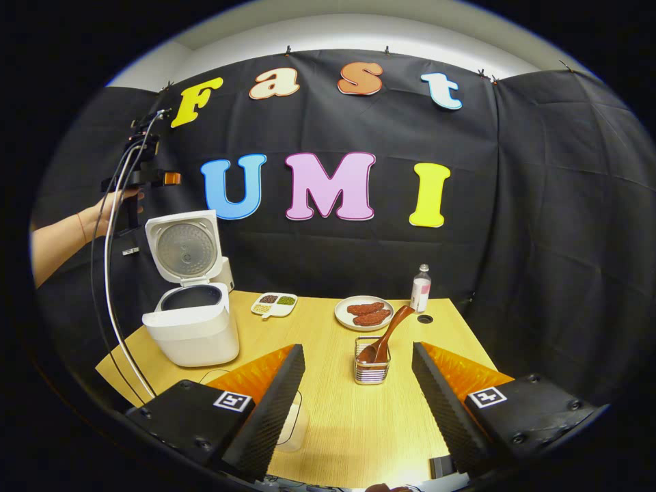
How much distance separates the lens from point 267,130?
76.9 centimetres

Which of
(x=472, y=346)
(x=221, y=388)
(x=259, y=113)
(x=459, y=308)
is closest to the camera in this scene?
(x=221, y=388)

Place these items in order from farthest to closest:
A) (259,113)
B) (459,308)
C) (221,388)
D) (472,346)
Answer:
(459,308) > (259,113) > (472,346) > (221,388)

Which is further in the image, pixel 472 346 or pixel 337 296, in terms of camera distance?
pixel 337 296

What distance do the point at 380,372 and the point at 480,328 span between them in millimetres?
811

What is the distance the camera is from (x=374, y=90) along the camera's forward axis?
0.71 metres

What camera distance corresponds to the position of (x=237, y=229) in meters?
0.90

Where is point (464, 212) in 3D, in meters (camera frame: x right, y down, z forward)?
(0.584, -0.169, 0.811)

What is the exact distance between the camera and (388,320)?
2.067ft

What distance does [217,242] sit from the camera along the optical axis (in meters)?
0.59

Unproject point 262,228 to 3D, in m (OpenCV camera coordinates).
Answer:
(-0.273, -0.082, 0.888)

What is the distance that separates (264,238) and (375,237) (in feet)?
1.50

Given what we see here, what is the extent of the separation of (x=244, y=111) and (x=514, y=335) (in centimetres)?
162.9

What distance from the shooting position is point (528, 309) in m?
0.58

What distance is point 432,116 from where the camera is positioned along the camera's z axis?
28.25 inches

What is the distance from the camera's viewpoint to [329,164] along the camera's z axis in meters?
0.80

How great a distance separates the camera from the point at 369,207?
836 millimetres

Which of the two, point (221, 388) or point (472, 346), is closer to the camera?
point (221, 388)

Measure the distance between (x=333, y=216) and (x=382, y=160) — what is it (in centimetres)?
32.1

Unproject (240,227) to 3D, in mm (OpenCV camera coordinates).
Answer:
(-380, -89, 894)

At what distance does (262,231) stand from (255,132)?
48.2 centimetres

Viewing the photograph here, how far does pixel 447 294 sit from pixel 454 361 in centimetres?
98.1

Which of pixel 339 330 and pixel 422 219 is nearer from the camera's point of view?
pixel 339 330
